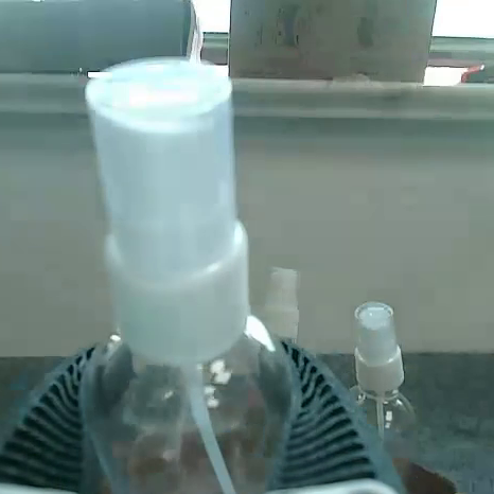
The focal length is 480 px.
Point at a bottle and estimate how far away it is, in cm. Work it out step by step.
Pixel: (380, 370)
Edge pixels: (353, 387), (403, 376)
Size in pixels = √((403 − 353)² + (387 − 376)²) = 51 px
Actual size ≈ 2.5 cm
Depth = focal length × actual size / size in pixels = 480 × 2.5 / 51 = 23.5 cm
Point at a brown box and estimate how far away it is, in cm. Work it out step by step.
Pixel: (299, 39)
Edge pixels: (230, 40), (429, 40)
Size in pixels = 429 − 230 = 199 px
Actual size ≈ 17.5 cm
Depth = focal length × actual size / size in pixels = 480 × 17.5 / 199 = 42.2 cm
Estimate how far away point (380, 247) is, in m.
0.46
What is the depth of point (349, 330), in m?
0.49
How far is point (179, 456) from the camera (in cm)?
9.6
